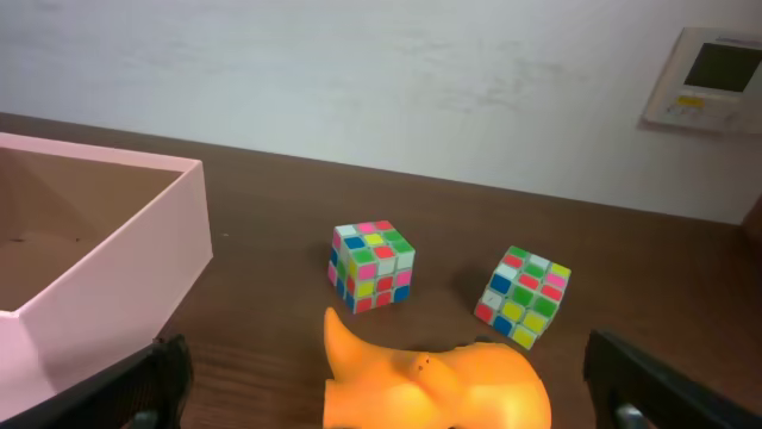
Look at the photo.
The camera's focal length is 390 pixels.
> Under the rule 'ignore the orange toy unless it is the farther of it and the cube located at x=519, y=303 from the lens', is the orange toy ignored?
Yes
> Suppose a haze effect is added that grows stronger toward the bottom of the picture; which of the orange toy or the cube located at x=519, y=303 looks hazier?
The orange toy
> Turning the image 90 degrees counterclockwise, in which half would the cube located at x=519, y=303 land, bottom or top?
Top
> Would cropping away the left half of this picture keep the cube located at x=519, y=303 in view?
Yes
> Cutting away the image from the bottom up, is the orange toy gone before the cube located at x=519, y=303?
Yes
